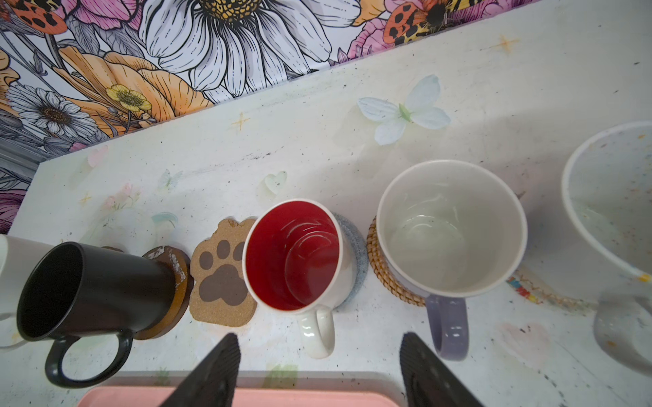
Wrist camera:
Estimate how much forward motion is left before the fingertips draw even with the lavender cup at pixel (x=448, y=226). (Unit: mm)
around 129 millimetres

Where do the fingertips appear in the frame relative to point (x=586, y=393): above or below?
above

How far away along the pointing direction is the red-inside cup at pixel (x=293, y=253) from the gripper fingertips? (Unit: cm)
around 14 centimetres

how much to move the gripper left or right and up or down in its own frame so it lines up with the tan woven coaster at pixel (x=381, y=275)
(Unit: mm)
60 millimetres right / 68 millimetres down

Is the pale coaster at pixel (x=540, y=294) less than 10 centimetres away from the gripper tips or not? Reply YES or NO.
NO

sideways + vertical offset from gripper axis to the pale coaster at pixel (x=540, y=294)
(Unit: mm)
182 millimetres right / 53 millimetres down

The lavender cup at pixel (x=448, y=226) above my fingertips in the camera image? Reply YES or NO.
YES

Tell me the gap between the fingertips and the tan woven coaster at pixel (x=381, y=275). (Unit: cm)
around 15 centimetres

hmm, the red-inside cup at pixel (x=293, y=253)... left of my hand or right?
left

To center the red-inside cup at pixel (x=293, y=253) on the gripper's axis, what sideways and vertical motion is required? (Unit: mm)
32 millimetres left / 63 millimetres down

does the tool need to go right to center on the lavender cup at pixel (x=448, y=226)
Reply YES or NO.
YES

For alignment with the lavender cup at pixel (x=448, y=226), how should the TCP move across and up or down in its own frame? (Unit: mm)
122 millimetres right / 21 millimetres down

